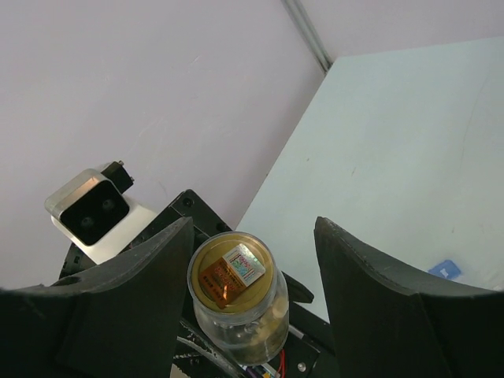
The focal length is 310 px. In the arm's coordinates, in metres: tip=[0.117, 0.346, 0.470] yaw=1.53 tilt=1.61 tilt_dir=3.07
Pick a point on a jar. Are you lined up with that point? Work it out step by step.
Jar: pixel (246, 322)
Where the gripper would land if lowered straight down: (455, 376)
Gap right in the image ≈ -0.015 m
Gap up in the image ≈ -0.039 m (as if seen from straight overhead; perspective puts the point's pixel above the landing spot)
Image right, in the arm's axes = (cos(yaw), sin(yaw)) = (cos(1.53), sin(1.53)) = (0.041, 0.999)
Image up, in the arm's axes = (-sin(yaw), cos(yaw)) = (-0.999, 0.041)
Move = gap right × image right + gap up × image up = -0.015 × (0.041, 0.999) + (-0.039) × (-0.999, 0.041) = (0.038, -0.017) m
Target = tip + move = (0.117, 0.346) + (0.038, -0.017) = (0.155, 0.329) m
Distance to move = √(0.038² + (-0.017)²) = 0.042 m
Lined up (within 0.02 m)? 0.042 ≥ 0.02, so no
